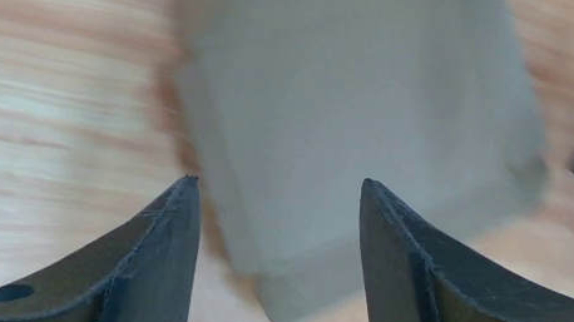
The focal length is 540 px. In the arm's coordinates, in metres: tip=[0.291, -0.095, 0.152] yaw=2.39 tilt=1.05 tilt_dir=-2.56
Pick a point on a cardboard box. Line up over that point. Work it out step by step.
Cardboard box: pixel (354, 78)
Where the gripper would land: (171, 184)
Gap right in the picture ≈ 0.109 m
Gap up in the picture ≈ 0.066 m
Picture right, in the arm's axes = (cos(yaw), sin(yaw)) = (cos(2.39), sin(2.39)) = (-0.731, 0.683)
Picture up, in the arm's axes = (-sin(yaw), cos(yaw)) = (-0.683, -0.731)
Move = gap right × picture right + gap up × picture up = 0.109 × (-0.731, 0.683) + 0.066 × (-0.683, -0.731) = (-0.125, 0.026) m
Goal = tip + move = (0.291, -0.095) + (-0.125, 0.026) = (0.166, -0.069) m
Distance to move = √((-0.125)² + 0.026²) = 0.128 m
Lined up to begin with (within 0.02 m)? 0.128 ≥ 0.02, so no
